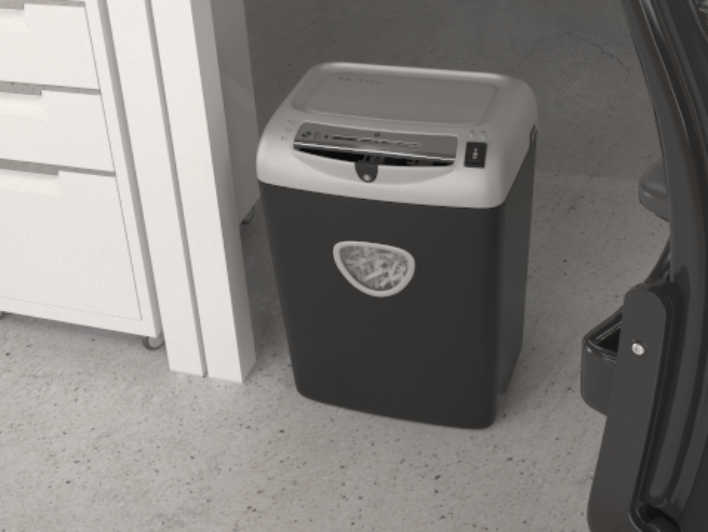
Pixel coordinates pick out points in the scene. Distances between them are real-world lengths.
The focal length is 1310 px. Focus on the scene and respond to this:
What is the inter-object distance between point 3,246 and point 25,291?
0.08 metres

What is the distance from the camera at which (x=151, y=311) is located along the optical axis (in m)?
1.99

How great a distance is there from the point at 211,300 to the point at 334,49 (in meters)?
1.21

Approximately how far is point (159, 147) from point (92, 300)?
0.33m

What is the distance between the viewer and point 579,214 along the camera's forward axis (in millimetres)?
2357

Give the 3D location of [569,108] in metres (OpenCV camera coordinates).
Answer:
(0.43, -0.32, 2.68)

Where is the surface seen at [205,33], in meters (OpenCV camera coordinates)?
(-0.20, -0.31, 1.72)

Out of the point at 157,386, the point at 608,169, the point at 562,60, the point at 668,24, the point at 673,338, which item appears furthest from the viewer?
the point at 562,60

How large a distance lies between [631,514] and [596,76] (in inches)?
71.3

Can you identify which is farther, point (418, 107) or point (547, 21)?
point (547, 21)

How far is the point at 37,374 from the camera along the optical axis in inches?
81.2

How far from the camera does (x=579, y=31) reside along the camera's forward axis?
2.98 m

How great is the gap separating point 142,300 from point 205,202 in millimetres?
235

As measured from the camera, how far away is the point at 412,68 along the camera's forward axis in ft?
6.00

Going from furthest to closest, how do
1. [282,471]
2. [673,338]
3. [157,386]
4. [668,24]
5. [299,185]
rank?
[157,386]
[282,471]
[299,185]
[673,338]
[668,24]

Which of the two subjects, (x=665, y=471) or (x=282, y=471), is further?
(x=282, y=471)

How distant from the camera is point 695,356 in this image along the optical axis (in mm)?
1059

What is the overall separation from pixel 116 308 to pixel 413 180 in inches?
23.3

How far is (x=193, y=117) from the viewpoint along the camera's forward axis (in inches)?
69.4

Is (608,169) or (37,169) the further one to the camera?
(608,169)

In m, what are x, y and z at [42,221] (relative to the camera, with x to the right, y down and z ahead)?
(-0.47, -0.07, 1.96)

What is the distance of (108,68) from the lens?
1764 mm

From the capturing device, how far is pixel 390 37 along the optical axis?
3032 millimetres
